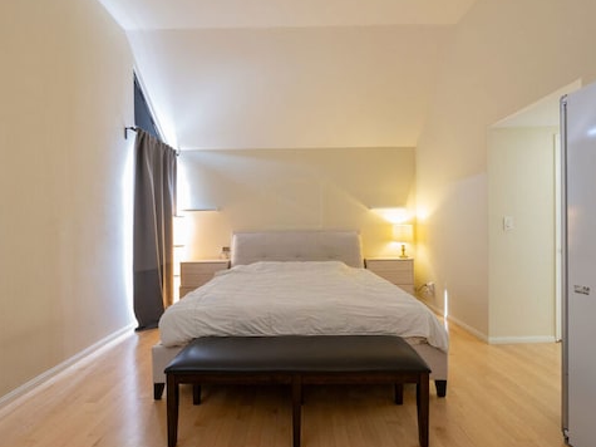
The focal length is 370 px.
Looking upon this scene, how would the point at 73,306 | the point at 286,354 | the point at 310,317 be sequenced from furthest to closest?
the point at 73,306
the point at 310,317
the point at 286,354

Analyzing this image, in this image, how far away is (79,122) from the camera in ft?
9.89

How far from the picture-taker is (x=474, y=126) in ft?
11.6

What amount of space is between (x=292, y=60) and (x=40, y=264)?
10.4 ft

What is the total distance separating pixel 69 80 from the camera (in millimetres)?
2897

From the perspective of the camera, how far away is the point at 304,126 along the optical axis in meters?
4.87

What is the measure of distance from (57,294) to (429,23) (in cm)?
401

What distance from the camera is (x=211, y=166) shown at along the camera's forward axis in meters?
5.07

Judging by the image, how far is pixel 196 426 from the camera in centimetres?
198

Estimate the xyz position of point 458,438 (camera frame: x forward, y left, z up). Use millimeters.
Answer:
(1838, -801, -1075)

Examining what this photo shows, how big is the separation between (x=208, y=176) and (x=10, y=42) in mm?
2855

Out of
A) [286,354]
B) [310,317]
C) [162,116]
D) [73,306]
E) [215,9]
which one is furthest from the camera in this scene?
[162,116]

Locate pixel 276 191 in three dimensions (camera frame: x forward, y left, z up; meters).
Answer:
(5.06, 0.29, 0.43)

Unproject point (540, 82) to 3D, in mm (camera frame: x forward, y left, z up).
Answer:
(2672, -1716, 999)

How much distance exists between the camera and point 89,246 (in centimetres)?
311

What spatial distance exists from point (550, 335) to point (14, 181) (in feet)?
14.2

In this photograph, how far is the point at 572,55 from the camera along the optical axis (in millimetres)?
2380

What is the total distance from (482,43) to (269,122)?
2.51 meters

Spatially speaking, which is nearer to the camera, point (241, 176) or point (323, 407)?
point (323, 407)

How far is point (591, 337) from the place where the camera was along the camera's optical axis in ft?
5.36

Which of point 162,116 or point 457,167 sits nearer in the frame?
point 457,167

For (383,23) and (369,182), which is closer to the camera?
(383,23)

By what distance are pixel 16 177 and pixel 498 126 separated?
3.64 metres
